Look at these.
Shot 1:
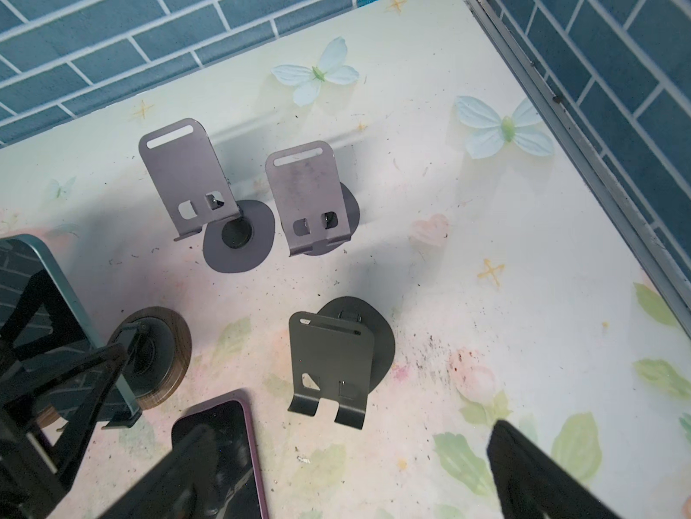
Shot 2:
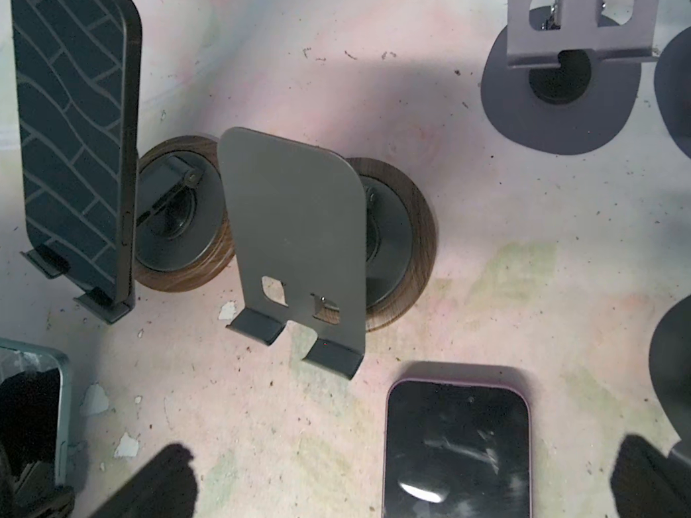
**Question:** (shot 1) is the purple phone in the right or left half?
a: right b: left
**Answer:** b: left

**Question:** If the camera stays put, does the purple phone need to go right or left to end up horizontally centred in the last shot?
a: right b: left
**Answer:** b: left

